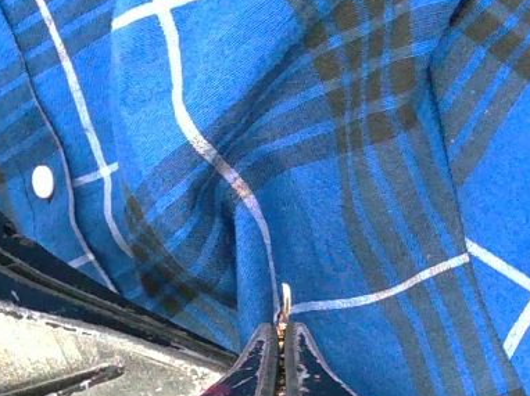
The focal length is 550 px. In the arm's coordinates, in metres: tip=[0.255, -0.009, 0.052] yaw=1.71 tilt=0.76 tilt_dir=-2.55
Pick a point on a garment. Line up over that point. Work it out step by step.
Garment: pixel (465, 130)
Spot straight below the gripper: (318, 307)
Gap right in the picture: about 0.042 m
Gap up in the picture: about 0.055 m
Picture right, in the arm's axes = (cos(yaw), sin(yaw)) = (cos(1.71), sin(1.71)) = (-0.139, 0.990)
Picture up, in the arm's axes = (-sin(yaw), cos(yaw)) = (-0.990, -0.139)
Move = gap right * picture right + gap up * picture up = 0.042 * (-0.139, 0.990) + 0.055 * (-0.990, -0.139) = (-0.060, 0.034) m
Target = tip + move = (0.255, -0.009) + (-0.060, 0.034) = (0.195, 0.025) m
Length of the move = sqrt((-0.060)^2 + 0.034^2) = 0.069 m
Lined up already (within 0.02 m)? 0.069 >= 0.02, so no
